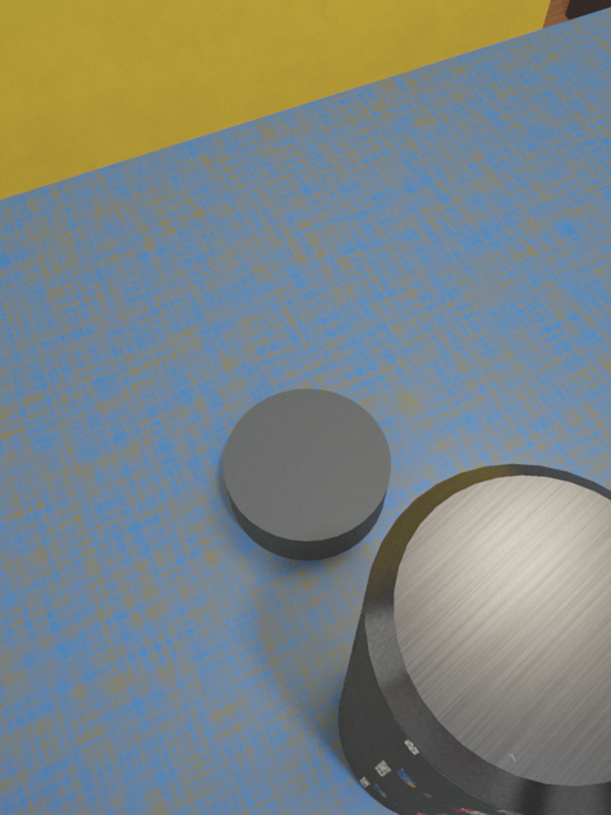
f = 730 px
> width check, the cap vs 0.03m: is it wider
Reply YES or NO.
YES.
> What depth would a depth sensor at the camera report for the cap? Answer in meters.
Around 0.244m.
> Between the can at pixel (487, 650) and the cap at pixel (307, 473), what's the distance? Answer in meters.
Around 0.141m.
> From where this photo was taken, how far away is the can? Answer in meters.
Around 0.106m.
